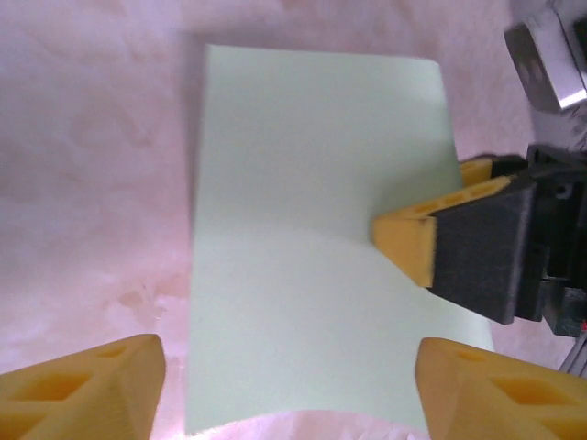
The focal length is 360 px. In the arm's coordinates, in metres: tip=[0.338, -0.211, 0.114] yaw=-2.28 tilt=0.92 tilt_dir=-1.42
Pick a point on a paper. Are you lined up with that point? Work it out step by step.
Paper: at (323, 142)
Spot straight below the gripper: (149, 325)
Gap right in the image: about 0.062 m
Gap up in the image: about 0.093 m
Image right, in the arm's axes = (cos(yaw), sin(yaw)) = (cos(-2.28), sin(-2.28)) = (-0.651, -0.759)
Image up, in the arm's axes = (-sin(yaw), cos(yaw)) = (0.759, -0.651)
Move = gap right * image right + gap up * image up = 0.062 * (-0.651, -0.759) + 0.093 * (0.759, -0.651) = (0.030, -0.108) m
Goal = tip + move = (0.338, -0.211) + (0.030, -0.108) = (0.368, -0.319) m
Distance to move = sqrt(0.030^2 + (-0.108)^2) = 0.112 m
Lined up (within 0.02 m)? 0.112 >= 0.02, so no
